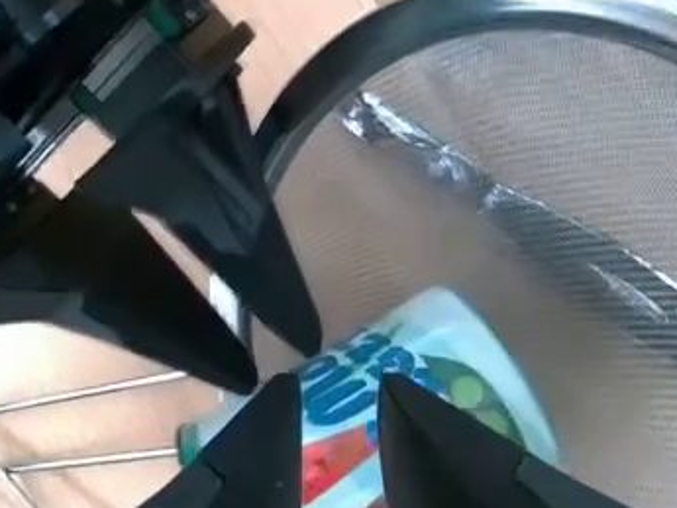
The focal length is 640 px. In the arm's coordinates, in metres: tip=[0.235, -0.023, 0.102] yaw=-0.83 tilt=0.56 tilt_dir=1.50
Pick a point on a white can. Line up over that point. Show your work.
White can: at (430, 342)
Going straight down, the gripper lands at: (446, 368)
Gap right in the image ≈ 0.005 m (measured in the arm's xy plane; from this camera angle, the point appears left of the landing spot)
Gap up in the image ≈ 0.009 m
Image right, in the arm's axes = (cos(yaw), sin(yaw)) = (cos(-0.83), sin(-0.83)) = (0.675, -0.738)
Image up, in the arm's axes = (-sin(yaw), cos(yaw)) = (0.738, 0.675)
Move = gap right · image right + gap up · image up = 0.005 · (0.675, -0.738) + 0.009 · (0.738, 0.675) = (0.010, 0.002) m
Goal = tip + move = (0.235, -0.023) + (0.010, 0.002) = (0.245, -0.021) m
Distance to move = √(0.010² + 0.002²) = 0.010 m
Lined up already (within 0.02 m)? 0.010 < 0.02, so yes
